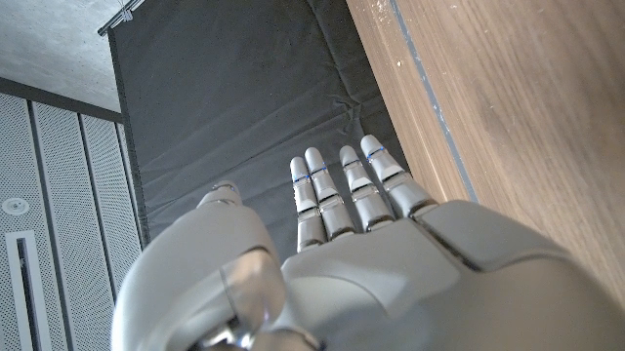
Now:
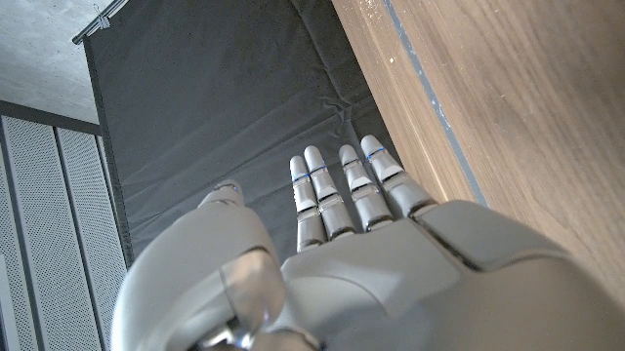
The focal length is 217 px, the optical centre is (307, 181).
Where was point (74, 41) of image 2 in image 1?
[99, 32]
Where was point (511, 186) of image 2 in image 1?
[499, 190]
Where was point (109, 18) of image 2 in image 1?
[132, 11]
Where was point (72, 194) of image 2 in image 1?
[94, 179]
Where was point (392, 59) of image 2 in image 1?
[399, 63]
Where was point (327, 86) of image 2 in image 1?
[338, 84]
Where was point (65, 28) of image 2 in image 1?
[92, 20]
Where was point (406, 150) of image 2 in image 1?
[411, 150]
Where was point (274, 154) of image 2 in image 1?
[284, 148]
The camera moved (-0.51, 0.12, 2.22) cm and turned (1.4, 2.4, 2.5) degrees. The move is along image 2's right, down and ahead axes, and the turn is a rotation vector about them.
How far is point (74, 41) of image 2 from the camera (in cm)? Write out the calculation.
Match in image 1: (99, 32)
Lens distortion: small, but non-square pixels can throw off triangulation
Depth by eye: about 87.9 cm
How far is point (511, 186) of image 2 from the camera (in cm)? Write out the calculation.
Match in image 1: (499, 190)
Lens distortion: small
Without the rotation = (499, 190) rotated by (-1.4, -2.4, -2.5) degrees = (484, 187)
Disparity in x = 484 - 511 = -27 px
Pixels from centre = 484 - 307 = 177 px
Depth = (focal length * move right - pixels from centre * move ahead) / disparity = (217 * (-0.51) - 177 * 2.22) / (-27) = (-110.67 - 392.94) / (-27) = -503.61 / (-27) = 18.7 cm
